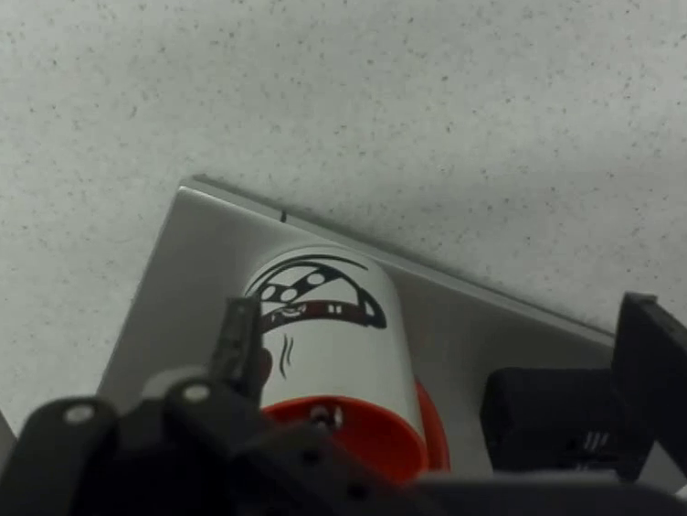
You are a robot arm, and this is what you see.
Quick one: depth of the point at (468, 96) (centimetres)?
I'd estimate 30.2 cm.
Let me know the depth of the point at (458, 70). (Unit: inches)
11.6 in from the camera.
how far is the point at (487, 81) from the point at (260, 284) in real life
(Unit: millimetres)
Somewhere around 137 mm.
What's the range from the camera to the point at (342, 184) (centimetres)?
Estimated at 32.4 cm.
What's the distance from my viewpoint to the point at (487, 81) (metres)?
The camera is 0.298 m from the point at (487, 81).
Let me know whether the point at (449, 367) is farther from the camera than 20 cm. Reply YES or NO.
YES
